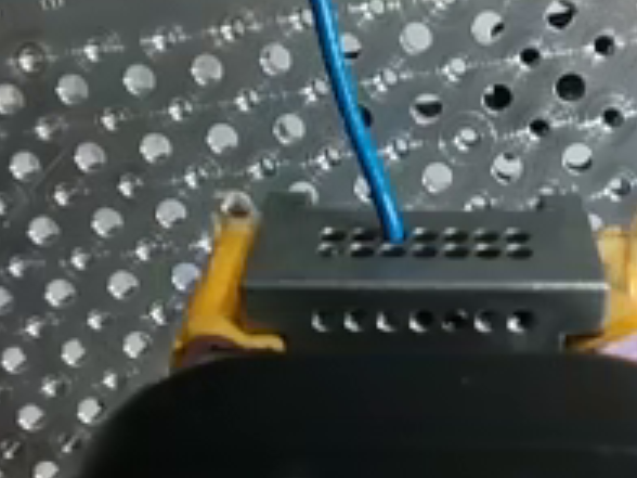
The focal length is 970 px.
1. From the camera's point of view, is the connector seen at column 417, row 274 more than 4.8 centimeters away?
yes
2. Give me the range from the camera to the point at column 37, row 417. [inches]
about 12.9 inches
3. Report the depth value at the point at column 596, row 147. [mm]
about 266 millimeters
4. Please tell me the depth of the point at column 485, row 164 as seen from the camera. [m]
about 0.273 meters
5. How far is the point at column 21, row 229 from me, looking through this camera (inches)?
about 12.1 inches
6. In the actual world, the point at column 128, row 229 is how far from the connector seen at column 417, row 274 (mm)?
about 197 millimeters
